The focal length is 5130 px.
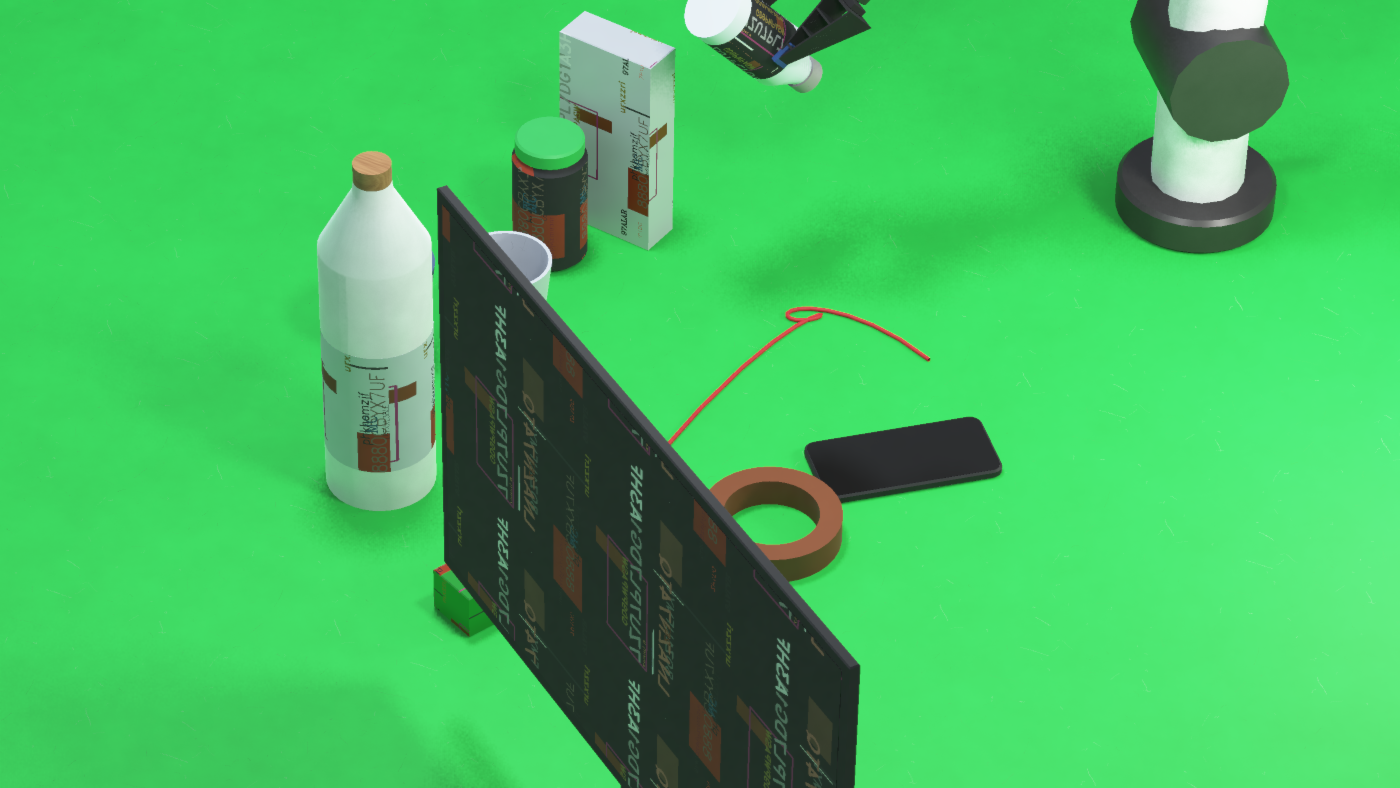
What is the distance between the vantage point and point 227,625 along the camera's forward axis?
12.965 feet

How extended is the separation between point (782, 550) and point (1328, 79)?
827mm

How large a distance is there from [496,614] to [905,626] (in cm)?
37.2

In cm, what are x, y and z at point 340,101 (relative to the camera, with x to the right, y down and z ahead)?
(-31.4, -25.5, 447.8)

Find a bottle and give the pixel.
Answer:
(377, 344)

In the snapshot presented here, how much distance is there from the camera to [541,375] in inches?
138.98

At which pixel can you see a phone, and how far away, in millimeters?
(904, 459), 4105 millimeters

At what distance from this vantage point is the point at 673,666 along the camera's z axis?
3.480m

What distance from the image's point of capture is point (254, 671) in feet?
12.835

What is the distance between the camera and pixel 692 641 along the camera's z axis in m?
3.436

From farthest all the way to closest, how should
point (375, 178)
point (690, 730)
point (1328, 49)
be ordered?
point (1328, 49)
point (375, 178)
point (690, 730)

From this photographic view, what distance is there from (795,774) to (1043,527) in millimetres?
751

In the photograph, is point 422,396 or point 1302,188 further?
point 1302,188

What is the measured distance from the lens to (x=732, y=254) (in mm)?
4320

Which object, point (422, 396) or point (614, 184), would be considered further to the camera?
point (614, 184)

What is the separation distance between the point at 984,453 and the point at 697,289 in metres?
0.316

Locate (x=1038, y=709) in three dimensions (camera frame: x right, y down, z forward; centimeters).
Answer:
(25.7, 23.9, 389.4)

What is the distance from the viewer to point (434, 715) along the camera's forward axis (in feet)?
12.723

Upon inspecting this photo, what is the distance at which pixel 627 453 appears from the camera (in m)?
3.436
